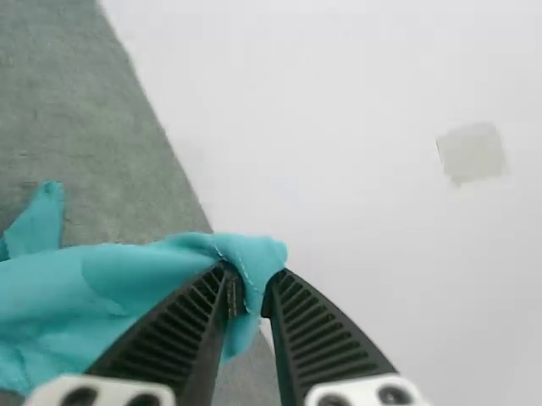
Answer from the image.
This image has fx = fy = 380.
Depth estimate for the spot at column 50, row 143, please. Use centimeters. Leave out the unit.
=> 41.2
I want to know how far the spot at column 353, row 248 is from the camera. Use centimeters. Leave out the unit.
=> 51.0
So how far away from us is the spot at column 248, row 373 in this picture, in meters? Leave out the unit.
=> 0.542
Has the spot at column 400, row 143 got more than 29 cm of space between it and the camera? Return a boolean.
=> True
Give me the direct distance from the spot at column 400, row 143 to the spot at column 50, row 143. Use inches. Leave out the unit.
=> 15.3
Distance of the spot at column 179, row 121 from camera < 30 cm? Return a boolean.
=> False
